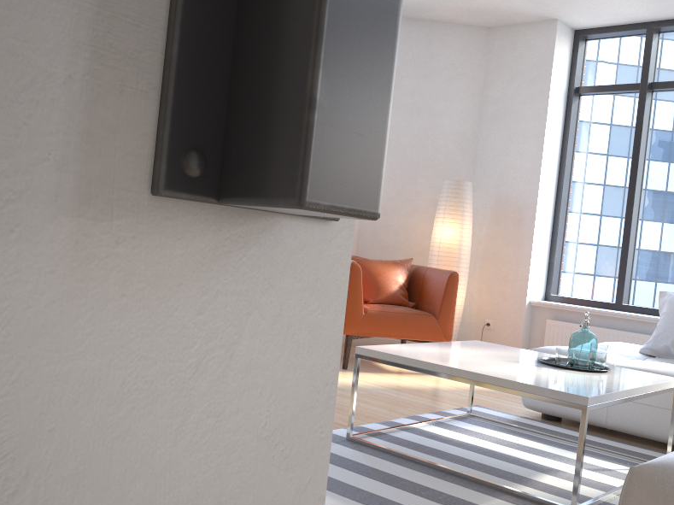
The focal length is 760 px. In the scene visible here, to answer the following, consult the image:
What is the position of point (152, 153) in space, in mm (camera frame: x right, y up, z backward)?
(-77, 41, -314)

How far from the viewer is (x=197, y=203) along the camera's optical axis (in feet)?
1.10

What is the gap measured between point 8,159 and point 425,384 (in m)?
5.17

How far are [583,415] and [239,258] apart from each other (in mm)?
2668

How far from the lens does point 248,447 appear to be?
371 millimetres

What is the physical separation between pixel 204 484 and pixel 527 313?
645cm

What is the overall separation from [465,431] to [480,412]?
558 millimetres

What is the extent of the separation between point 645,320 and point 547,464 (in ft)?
9.57

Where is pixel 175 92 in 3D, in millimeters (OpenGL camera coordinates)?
(-67, 67, -314)

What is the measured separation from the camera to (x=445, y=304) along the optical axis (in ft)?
18.7

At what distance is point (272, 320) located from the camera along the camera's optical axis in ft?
1.24

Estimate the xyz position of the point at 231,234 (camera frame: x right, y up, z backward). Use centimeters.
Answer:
(-5, 1, -35)

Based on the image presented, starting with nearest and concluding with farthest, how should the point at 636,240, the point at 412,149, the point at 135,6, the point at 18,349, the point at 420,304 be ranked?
the point at 18,349
the point at 135,6
the point at 420,304
the point at 636,240
the point at 412,149

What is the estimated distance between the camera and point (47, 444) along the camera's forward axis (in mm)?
289

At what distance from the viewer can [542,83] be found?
6.55m

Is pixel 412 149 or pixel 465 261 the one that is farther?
pixel 412 149

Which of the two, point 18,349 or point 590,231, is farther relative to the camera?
point 590,231

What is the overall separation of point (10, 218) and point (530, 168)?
6586 millimetres

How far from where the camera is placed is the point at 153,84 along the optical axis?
1.02 feet

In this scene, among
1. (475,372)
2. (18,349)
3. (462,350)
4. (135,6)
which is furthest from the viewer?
(462,350)

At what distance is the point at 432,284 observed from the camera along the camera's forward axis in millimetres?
5871

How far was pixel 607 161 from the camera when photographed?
662 centimetres
